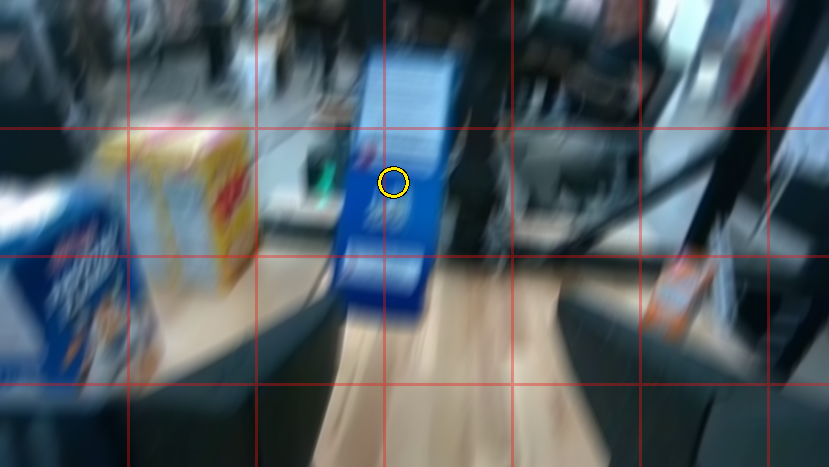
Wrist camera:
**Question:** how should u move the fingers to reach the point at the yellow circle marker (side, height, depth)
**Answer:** 2.1 cm left / 1.6 cm up / 8.1 cm forward

